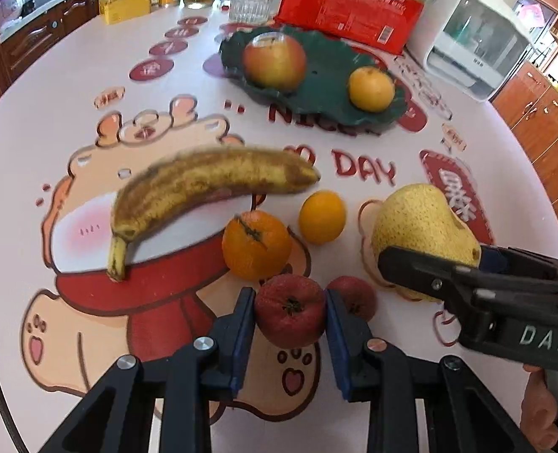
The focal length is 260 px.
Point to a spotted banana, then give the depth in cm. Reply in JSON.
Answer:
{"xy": [203, 184], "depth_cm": 15.1}

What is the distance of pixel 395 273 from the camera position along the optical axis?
0.393 feet

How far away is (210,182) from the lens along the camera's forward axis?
0.502 feet

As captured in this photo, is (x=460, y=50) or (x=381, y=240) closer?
(x=381, y=240)

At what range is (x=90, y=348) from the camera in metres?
0.11

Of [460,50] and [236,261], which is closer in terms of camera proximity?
[236,261]

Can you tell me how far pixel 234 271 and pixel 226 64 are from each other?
0.21 m

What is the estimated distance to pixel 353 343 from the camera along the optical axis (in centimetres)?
7.7

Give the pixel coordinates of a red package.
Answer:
[351, 8]

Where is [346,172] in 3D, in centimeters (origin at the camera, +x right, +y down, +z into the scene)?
(6.0, -4.8, 22.0)

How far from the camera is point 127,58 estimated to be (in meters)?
0.25

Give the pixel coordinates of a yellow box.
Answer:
(125, 8)

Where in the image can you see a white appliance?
(477, 41)

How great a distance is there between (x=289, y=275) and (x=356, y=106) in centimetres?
23.5

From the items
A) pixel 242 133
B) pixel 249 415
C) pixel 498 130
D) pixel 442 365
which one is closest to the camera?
pixel 442 365

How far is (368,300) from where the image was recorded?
0.449 ft

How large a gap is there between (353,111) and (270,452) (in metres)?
0.31

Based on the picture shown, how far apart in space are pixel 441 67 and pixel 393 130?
0.39m

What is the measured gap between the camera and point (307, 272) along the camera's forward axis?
0.553ft

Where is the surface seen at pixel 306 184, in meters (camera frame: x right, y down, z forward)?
(0.019, -0.030, 0.180)

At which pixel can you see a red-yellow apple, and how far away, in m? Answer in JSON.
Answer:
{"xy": [274, 60], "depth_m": 0.203}

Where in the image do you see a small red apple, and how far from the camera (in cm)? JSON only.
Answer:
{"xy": [289, 318], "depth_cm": 10.2}

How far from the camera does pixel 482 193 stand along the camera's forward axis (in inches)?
10.65
